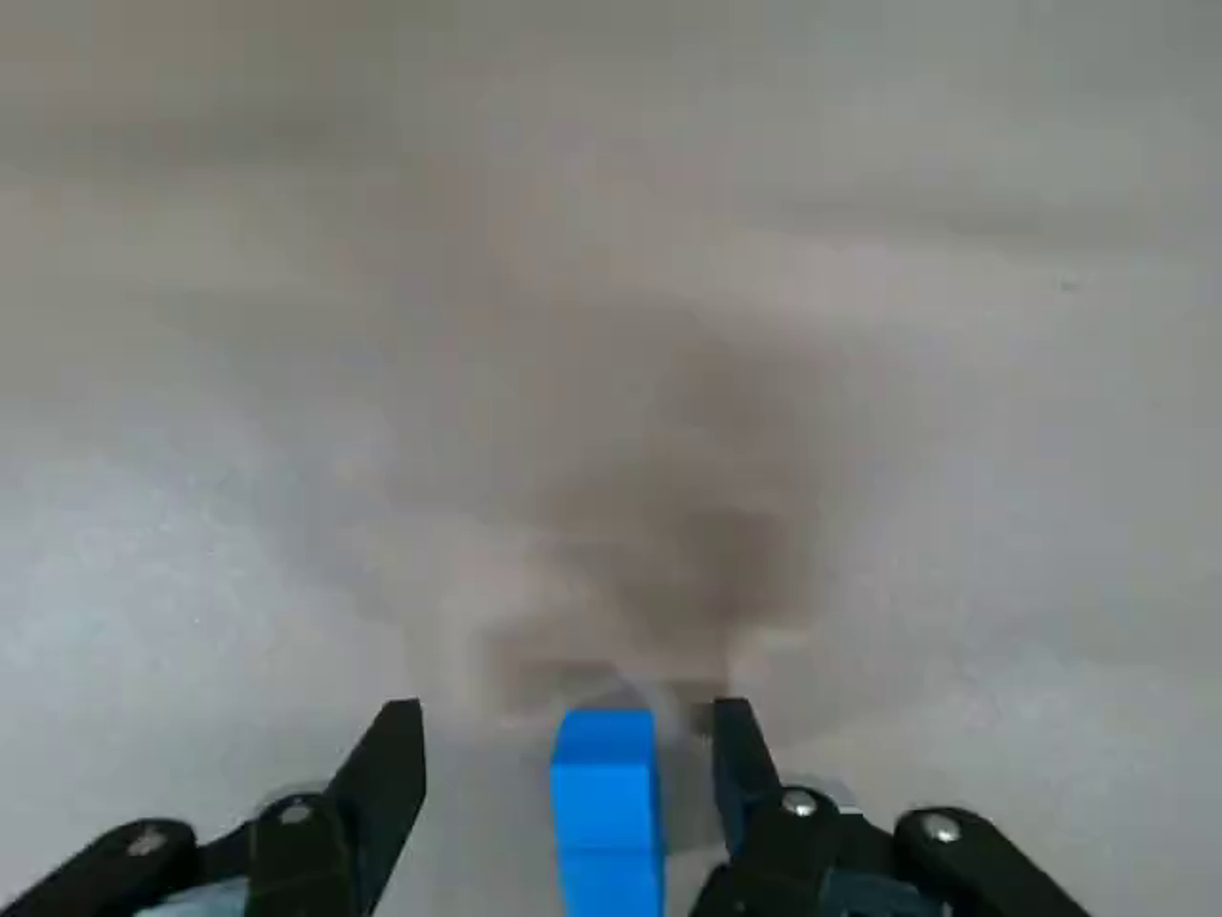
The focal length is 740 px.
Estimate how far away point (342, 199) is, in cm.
14.2
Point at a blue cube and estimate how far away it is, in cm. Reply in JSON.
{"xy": [606, 791], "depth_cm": 13.7}
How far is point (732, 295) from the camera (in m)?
0.137
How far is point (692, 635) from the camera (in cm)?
15.3
